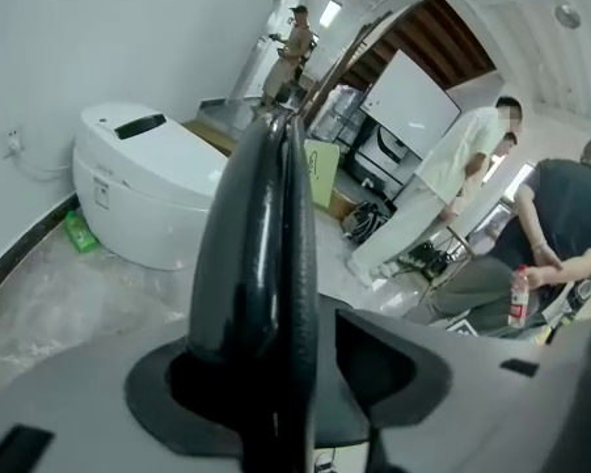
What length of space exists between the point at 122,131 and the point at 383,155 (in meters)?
2.981

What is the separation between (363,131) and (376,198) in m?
1.044

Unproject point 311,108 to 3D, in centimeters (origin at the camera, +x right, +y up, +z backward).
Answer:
(29.2, 231.3, -313.0)

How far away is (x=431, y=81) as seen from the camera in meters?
1.720

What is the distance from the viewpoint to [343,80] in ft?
9.054

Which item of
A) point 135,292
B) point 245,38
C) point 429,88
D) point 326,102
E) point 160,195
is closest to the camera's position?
point 160,195

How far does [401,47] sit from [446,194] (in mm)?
2423

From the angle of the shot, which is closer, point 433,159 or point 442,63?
point 433,159

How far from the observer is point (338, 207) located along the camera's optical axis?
6.847 feet

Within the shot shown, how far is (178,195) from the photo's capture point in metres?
0.517

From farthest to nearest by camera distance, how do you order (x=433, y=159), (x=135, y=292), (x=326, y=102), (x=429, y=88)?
(x=326, y=102), (x=429, y=88), (x=433, y=159), (x=135, y=292)

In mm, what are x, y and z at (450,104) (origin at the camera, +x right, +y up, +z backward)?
(2049, 1677, -1861)

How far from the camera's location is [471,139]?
0.908m

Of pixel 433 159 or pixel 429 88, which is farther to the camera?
pixel 429 88

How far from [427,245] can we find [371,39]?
310.4 cm

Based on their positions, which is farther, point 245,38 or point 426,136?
point 426,136

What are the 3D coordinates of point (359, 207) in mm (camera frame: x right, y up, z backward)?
(660, 289, -1964)

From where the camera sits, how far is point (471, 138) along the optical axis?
90.7 cm

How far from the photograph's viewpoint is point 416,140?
2.179 metres

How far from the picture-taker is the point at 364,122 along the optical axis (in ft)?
8.265

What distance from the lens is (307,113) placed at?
3199 millimetres

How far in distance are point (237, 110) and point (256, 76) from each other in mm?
1422

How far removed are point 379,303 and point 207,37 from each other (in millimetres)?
2406
